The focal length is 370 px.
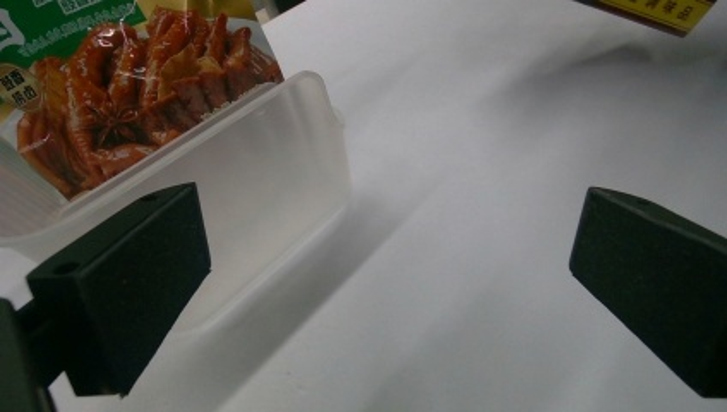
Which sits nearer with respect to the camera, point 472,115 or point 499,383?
point 499,383

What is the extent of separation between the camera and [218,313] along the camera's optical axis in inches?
7.39

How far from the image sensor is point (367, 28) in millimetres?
397

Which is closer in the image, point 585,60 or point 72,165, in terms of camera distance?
point 72,165

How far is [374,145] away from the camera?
0.259m

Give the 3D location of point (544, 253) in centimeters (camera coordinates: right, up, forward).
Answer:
(8.7, -2.3, 17.9)

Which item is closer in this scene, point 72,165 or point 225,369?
point 225,369

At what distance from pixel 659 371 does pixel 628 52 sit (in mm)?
246

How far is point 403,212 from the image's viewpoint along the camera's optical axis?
21.3cm

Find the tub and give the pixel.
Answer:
(258, 172)

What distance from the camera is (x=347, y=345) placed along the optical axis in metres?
0.166

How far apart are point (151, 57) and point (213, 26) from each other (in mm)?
38

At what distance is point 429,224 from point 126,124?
0.184 metres

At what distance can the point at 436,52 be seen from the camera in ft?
1.094

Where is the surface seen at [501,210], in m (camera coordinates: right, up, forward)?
(0.075, -0.002, 0.201)

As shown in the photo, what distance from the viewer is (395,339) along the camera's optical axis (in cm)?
16.4

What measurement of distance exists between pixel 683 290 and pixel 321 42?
1.297ft

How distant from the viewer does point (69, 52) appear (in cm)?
19.6
